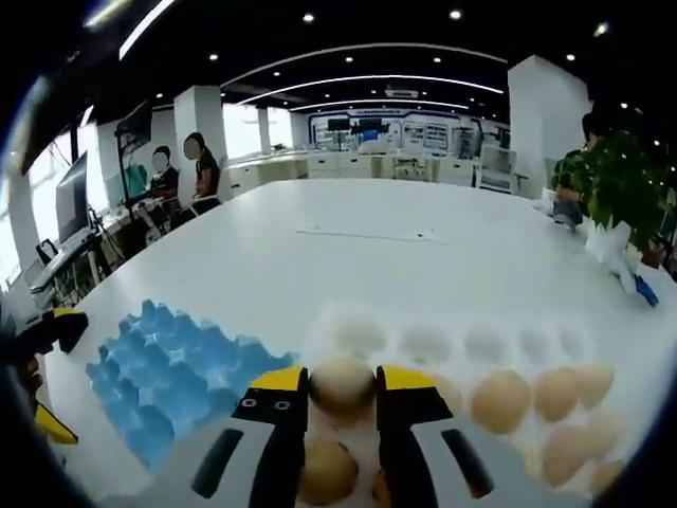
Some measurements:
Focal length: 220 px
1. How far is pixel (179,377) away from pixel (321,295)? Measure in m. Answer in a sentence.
The distance is about 0.184 metres.
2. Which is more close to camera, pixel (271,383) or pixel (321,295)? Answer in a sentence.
Pixel (271,383) is closer.
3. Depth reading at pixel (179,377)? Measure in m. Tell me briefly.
Close to 0.127 metres.
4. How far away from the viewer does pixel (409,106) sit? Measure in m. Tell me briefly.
5.533 metres.
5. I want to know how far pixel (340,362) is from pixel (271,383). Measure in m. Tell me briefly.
About 0.039 metres, straight-line.
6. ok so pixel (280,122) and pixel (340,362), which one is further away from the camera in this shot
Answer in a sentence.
Pixel (280,122) is deeper.
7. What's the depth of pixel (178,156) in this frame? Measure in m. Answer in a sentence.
Its depth is about 3.271 metres.
